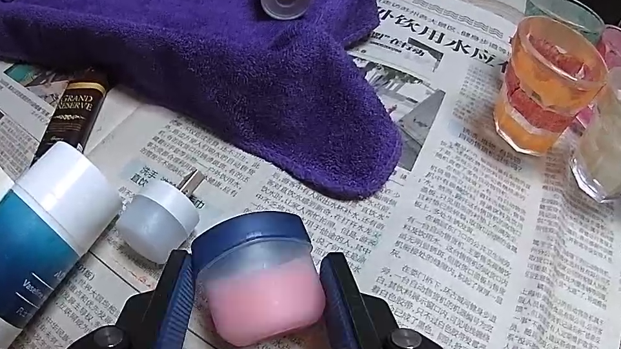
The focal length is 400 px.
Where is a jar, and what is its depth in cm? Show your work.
Pixel: (255, 270)
Edges: (204, 293), (311, 259)
Size in the image = sqrt((311 - 204)^2 + (293 - 259)^2) = 112 px
Physical size: about 3.2 cm
Distance = focal length * physical size / size in the image = 400 * 3.2 / 112 = 11.4 cm
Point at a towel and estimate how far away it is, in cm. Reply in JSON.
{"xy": [298, 81], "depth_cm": 14.6}
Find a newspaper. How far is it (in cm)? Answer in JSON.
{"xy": [481, 244], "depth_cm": 13.4}
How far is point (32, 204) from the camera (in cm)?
11.3
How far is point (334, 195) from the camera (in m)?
0.152
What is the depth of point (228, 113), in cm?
16.0
